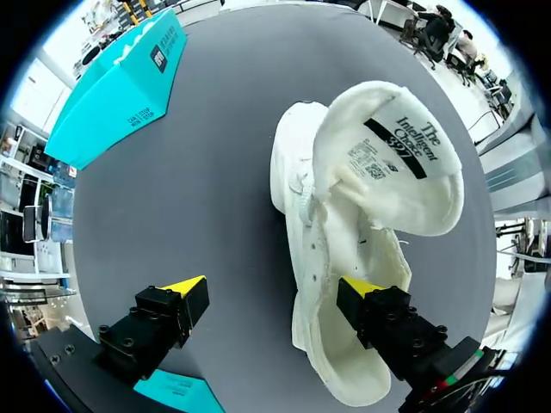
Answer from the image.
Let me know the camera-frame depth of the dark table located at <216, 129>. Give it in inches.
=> 8.9
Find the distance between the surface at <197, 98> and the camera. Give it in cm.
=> 24.2
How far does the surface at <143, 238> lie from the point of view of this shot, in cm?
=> 20.6
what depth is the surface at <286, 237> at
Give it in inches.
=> 7.8
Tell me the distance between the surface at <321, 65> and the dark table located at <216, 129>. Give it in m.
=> 0.225
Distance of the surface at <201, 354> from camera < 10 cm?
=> No.
